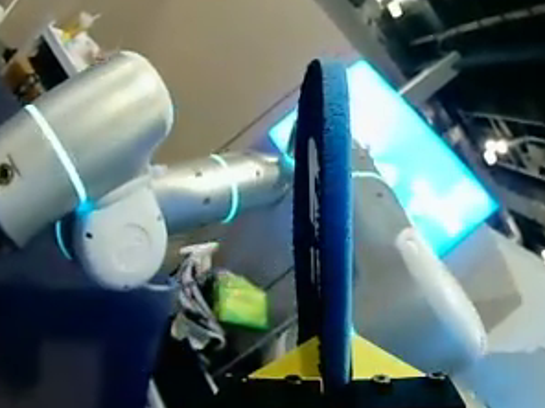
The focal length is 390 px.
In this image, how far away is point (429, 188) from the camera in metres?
1.66

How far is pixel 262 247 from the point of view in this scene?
7.329ft

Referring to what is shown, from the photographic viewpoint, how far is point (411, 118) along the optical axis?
174.1 centimetres

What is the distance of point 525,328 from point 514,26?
3.98 meters

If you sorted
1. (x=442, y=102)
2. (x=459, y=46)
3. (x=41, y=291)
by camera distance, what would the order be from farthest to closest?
(x=442, y=102) > (x=459, y=46) > (x=41, y=291)

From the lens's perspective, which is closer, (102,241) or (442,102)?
(102,241)

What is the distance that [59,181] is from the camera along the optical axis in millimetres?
272

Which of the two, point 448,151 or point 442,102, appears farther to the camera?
point 442,102

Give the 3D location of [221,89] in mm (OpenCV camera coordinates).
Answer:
(-310, -665, 2205)

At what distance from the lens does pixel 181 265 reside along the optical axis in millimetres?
1638

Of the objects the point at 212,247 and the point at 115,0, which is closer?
the point at 212,247

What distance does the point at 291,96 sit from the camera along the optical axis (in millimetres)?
2183

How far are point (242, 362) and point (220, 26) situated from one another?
193.0cm

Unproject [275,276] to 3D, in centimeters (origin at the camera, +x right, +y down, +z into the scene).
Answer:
(1.0, 42.6, 226.4)

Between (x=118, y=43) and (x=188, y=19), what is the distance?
484 mm

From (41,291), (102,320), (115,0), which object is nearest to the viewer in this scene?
(41,291)

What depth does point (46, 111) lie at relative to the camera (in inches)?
10.66

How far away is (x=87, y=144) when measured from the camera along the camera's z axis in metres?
0.28

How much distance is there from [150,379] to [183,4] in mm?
2149

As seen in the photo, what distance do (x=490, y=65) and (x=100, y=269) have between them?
6150mm

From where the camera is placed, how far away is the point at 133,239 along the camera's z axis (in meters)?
0.29

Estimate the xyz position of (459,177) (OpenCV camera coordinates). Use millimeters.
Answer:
(842, -118, 1618)

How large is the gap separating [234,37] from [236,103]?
15.89 inches
